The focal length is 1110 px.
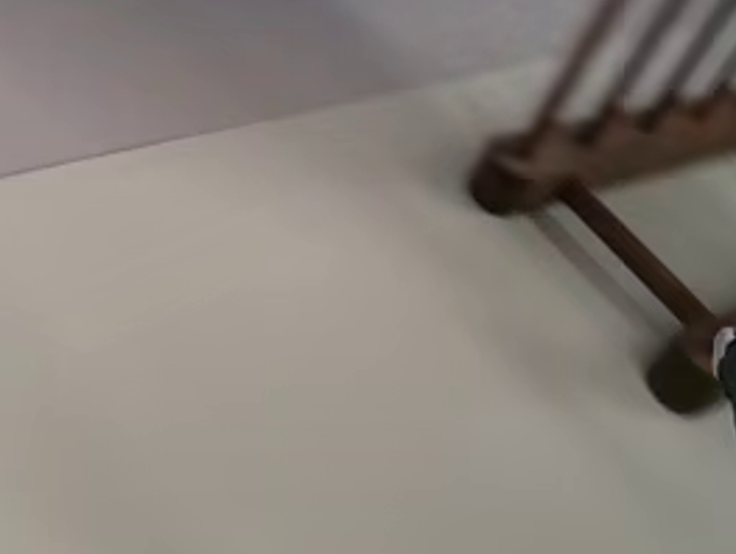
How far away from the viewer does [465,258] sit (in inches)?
14.48

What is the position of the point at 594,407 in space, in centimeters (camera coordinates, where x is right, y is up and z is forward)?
(6.7, -3.9, 33.5)

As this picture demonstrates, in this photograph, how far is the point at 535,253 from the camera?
383 millimetres

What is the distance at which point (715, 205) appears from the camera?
44.0cm

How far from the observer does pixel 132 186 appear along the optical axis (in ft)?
1.104

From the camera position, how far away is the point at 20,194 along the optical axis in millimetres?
317

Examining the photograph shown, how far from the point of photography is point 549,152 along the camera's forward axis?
400 mm

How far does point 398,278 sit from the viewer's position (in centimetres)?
34.9

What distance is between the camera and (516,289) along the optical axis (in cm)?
36.5

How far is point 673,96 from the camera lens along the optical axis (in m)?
0.445
